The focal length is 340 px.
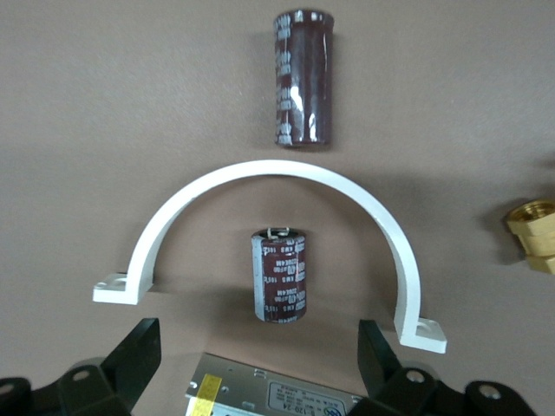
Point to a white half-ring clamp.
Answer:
(277, 167)

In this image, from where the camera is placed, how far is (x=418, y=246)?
0.652 feet

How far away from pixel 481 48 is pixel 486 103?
29 millimetres

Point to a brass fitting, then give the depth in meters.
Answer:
(533, 234), 0.174 meters

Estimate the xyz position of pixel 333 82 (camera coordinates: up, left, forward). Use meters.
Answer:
(0.071, -0.029, 0.185)

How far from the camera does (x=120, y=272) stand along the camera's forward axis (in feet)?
0.68

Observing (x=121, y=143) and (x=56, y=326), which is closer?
(x=121, y=143)

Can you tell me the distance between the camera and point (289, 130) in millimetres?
163

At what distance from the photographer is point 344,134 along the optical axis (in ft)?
0.62

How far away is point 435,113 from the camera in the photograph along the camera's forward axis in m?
0.18

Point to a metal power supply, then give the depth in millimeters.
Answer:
(270, 394), 198 millimeters

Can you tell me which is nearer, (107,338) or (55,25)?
(55,25)

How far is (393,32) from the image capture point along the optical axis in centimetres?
17.9

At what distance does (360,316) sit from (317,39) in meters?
0.16

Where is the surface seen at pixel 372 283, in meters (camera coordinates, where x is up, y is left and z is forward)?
(-0.044, -0.056, 0.204)

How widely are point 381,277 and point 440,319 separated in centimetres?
4.6

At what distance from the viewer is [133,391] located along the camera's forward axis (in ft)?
0.41

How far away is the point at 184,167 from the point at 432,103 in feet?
0.47

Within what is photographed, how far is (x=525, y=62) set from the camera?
179 mm

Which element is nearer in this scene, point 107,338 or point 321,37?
point 321,37
